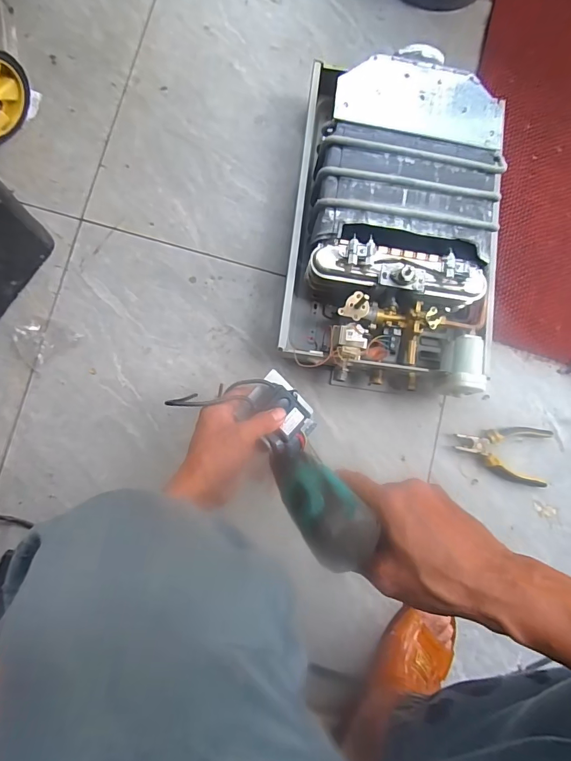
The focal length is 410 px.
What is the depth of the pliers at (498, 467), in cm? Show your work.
Opposite edges: (452, 435), (547, 485)
Physical size parallel to the image plane ≈ 16.5 cm
Size in pixels = √((547 - 452)² + (485 - 435)²) = 107 px
Distance = focal length · physical size / size in pixels = 410 · 16.5 / 107 = 63.2 cm
